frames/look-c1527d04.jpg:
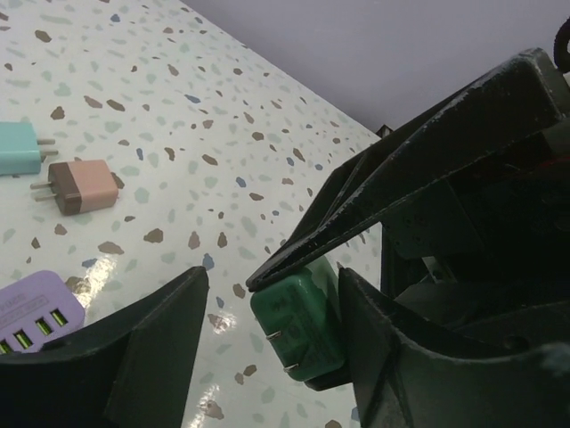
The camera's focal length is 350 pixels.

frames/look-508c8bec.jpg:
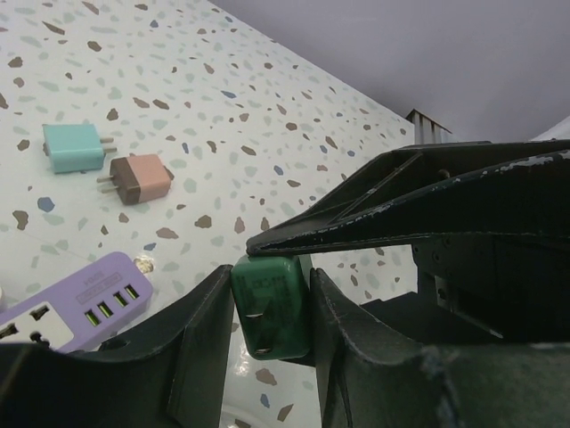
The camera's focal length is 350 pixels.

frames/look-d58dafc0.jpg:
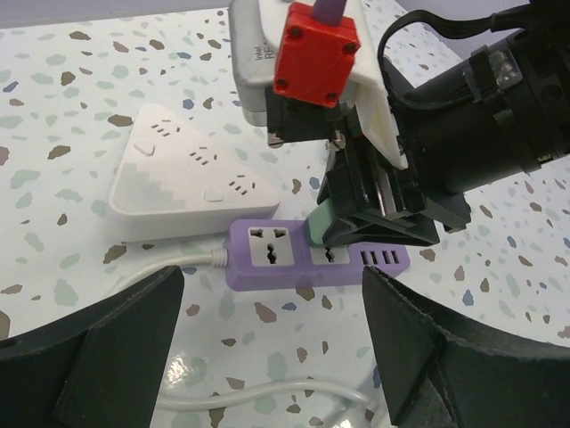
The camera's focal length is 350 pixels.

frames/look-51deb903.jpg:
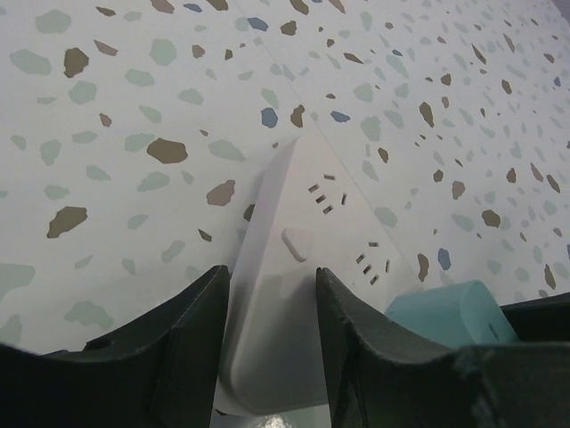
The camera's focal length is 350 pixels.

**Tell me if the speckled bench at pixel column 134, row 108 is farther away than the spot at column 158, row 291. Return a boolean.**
true

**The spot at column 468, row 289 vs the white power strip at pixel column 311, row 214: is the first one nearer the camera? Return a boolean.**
true

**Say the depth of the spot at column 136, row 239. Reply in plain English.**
17.2 centimeters from the camera.

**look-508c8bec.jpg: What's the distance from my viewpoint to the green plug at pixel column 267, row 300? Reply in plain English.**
It's roughly 13.1 centimeters from the lens.

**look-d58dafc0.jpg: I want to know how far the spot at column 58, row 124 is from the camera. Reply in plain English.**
It's roughly 30.3 centimeters from the lens.

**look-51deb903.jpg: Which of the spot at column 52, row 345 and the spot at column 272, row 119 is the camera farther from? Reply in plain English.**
The spot at column 272, row 119 sits farther back.

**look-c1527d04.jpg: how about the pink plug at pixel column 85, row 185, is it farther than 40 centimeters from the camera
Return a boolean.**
false

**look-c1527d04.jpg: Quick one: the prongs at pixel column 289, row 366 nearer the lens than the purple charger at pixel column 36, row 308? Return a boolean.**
true

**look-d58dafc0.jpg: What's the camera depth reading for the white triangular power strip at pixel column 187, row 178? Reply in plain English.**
26.8 centimeters.

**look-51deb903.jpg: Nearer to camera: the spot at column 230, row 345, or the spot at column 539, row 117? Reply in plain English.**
Closer: the spot at column 230, row 345

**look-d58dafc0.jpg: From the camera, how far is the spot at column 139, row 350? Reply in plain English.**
It's 10.4 centimeters away.

